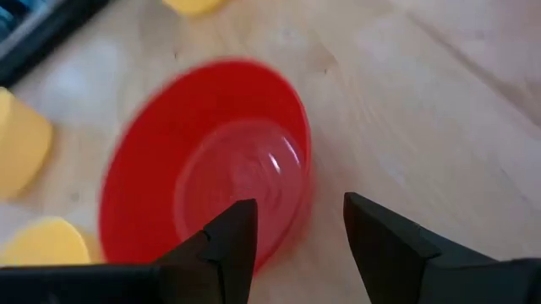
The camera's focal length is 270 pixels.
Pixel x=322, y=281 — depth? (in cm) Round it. 13
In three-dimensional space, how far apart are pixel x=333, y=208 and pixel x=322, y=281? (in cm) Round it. 4
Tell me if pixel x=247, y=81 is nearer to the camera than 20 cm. yes
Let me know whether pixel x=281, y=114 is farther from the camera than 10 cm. yes
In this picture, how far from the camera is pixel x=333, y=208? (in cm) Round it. 14
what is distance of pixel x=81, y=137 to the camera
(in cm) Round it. 28
